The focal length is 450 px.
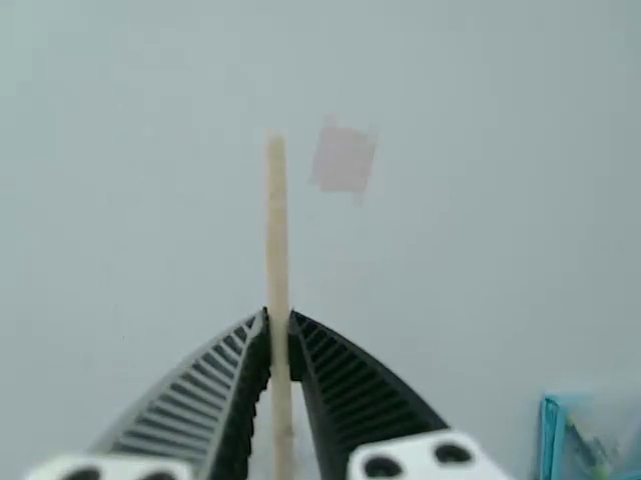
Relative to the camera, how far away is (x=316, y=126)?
395mm

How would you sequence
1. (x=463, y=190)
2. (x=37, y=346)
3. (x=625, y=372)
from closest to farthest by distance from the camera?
(x=37, y=346), (x=463, y=190), (x=625, y=372)

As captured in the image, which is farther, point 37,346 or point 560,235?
point 560,235

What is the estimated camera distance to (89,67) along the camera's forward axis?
1.181ft

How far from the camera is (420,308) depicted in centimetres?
43.4

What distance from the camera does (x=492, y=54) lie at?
1.361ft

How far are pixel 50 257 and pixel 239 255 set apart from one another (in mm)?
152

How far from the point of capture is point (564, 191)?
445 mm

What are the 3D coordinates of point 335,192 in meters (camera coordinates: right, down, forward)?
(0.014, -0.044, 0.406)

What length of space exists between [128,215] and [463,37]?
13.07 inches

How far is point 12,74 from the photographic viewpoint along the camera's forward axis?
35.1 centimetres

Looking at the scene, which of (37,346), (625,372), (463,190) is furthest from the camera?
(625,372)

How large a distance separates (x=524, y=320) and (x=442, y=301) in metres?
0.091

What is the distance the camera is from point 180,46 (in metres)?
0.370

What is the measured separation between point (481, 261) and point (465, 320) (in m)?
0.060

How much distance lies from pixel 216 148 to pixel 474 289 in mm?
275

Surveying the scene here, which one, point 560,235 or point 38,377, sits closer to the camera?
point 38,377

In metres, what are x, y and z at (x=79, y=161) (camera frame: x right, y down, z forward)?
(-0.193, -0.065, 0.367)

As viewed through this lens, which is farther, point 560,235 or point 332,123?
point 560,235

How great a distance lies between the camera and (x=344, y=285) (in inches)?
16.45

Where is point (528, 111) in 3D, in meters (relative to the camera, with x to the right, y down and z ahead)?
(0.197, -0.123, 0.428)

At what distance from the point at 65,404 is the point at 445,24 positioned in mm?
467

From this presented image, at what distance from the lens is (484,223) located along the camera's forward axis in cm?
43.5
